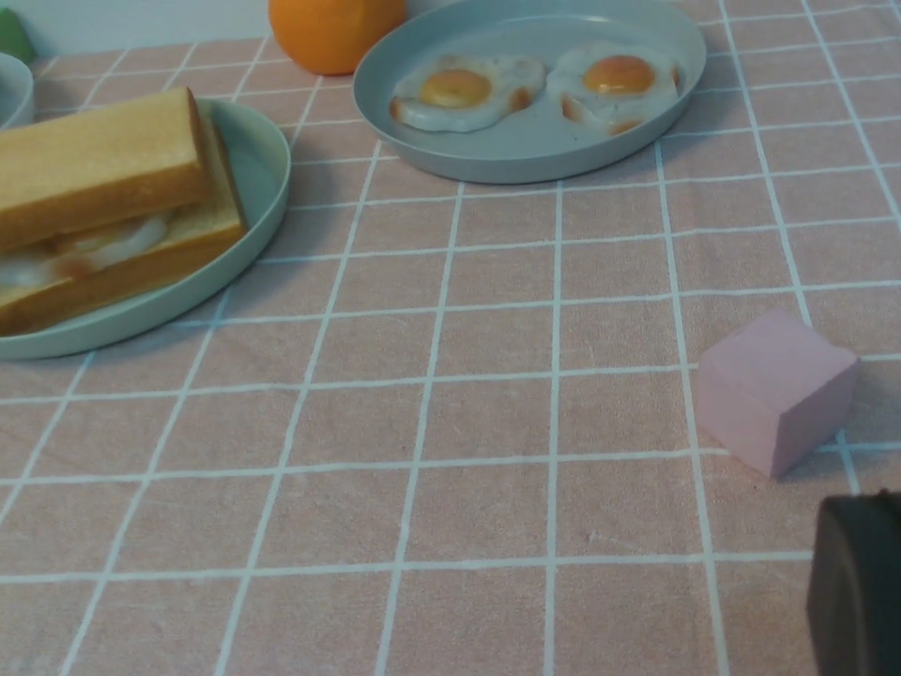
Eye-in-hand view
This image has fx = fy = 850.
Input: Find the true width of the matte pink block.
Output: The matte pink block: about 5.2 cm.
Input: Looking at this photo, what's the depth of the matte pink block?
Output: Approximately 26.0 cm.
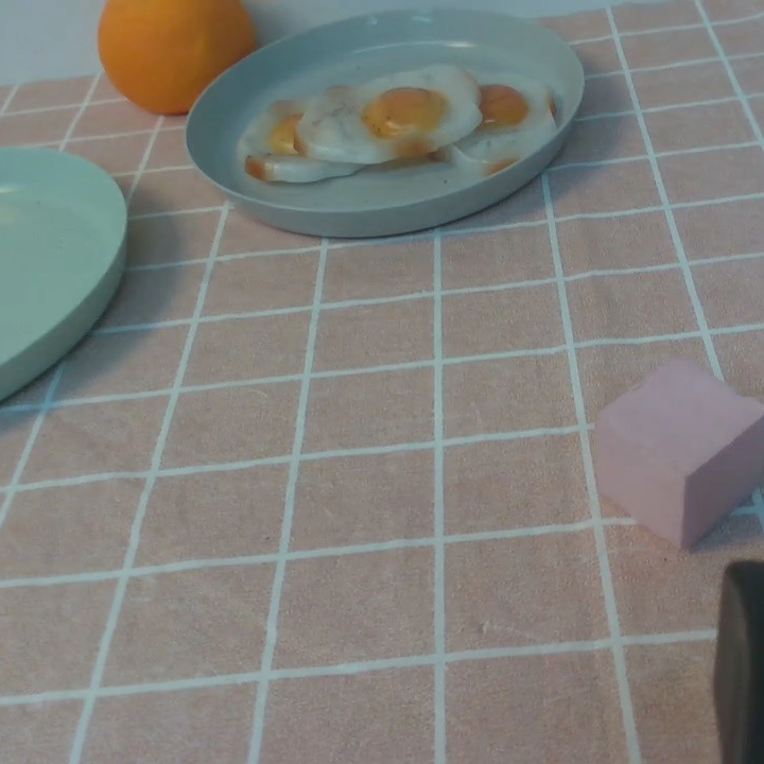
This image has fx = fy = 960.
Input: Looking at this photo, what's the depth of the matte pink block?
Output: Approximately 26.3 cm.
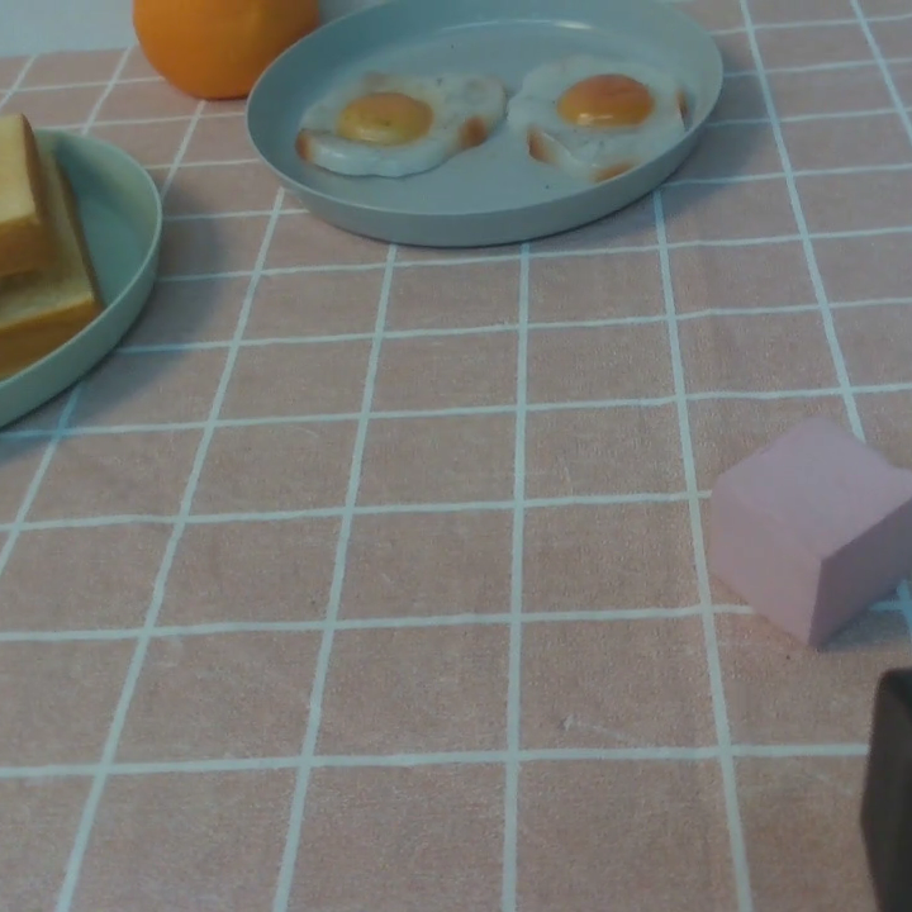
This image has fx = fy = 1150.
Input: Looking at this photo, what's the depth of the matte pink block?
Output: Approximately 26.0 cm.
